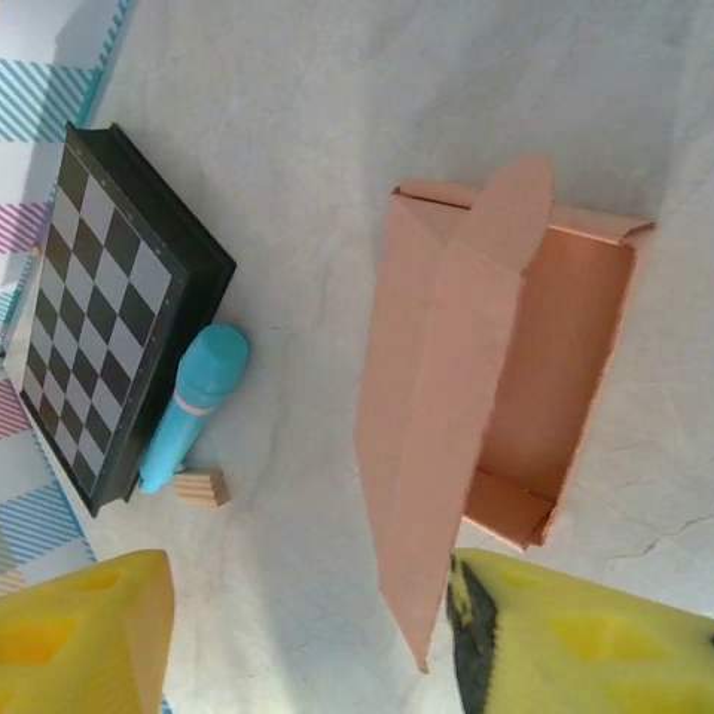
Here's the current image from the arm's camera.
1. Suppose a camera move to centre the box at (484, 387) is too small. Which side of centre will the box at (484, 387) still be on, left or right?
right
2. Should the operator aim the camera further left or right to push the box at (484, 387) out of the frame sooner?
left
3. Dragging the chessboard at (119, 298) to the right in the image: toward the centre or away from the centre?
toward the centre
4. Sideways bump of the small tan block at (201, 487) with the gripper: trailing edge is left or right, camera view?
right
